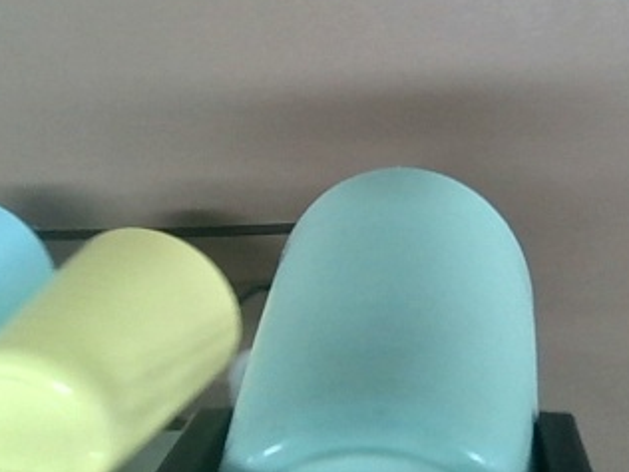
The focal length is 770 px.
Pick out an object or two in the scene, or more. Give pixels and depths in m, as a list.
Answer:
- yellow cup (96, 361): 0.263 m

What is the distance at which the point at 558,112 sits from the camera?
353mm

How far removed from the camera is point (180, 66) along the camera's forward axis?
1.268 feet

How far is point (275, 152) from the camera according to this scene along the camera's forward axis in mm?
389

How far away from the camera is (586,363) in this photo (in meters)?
0.388

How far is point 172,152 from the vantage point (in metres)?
0.401

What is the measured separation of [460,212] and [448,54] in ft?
0.622

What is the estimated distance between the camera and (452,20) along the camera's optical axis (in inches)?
13.83

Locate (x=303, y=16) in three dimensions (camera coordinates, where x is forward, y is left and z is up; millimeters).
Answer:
(366, 5, 105)

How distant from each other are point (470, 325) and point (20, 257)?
0.747 feet

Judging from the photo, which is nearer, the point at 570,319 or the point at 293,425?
the point at 293,425

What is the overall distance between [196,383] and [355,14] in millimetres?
180

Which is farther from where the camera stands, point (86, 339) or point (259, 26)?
point (259, 26)

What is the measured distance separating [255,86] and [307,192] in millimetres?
58

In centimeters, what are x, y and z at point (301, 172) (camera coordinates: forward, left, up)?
(38.9, 0.6, 3.2)

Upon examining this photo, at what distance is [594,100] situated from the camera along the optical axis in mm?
347

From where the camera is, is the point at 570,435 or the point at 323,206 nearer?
the point at 570,435

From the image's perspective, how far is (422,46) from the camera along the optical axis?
0.358m
